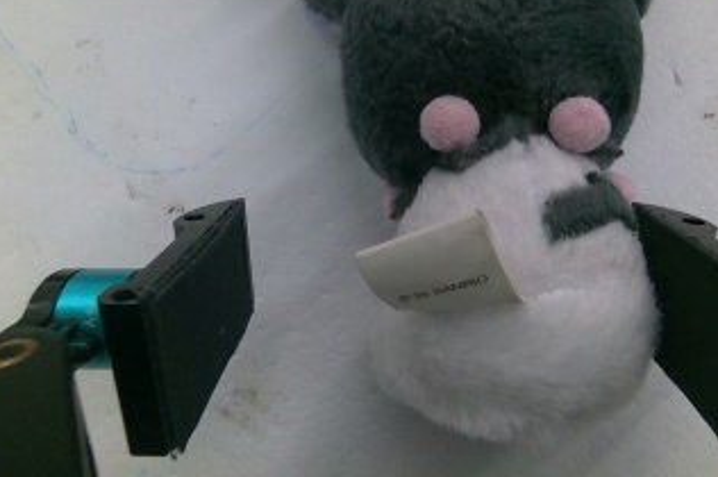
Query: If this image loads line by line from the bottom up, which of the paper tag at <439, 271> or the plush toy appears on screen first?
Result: the paper tag
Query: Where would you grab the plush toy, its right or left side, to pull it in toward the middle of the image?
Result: left
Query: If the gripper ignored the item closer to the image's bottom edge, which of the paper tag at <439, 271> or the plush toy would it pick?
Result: the plush toy
